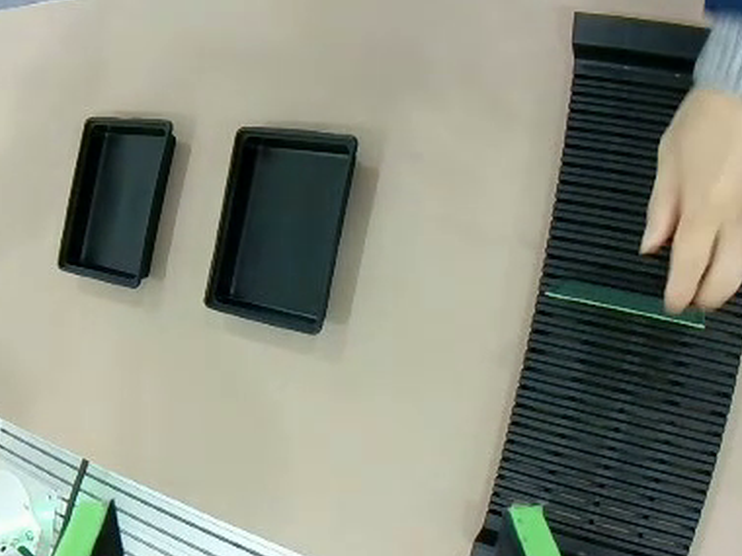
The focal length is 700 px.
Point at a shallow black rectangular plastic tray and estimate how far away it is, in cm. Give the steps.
Position in the image: (288, 186)
Edge pixels: (262, 322), (298, 131)
Apparent size = √((298 − 262)² + (322 − 131)²) = 194 px
Real size ≈ 19.1 cm
Depth = focal length × real size ÷ apparent size = 700 × 19.1 ÷ 194 = 68.9 cm
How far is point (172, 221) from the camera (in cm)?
76.8
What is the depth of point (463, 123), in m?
0.609
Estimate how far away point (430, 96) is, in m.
0.625
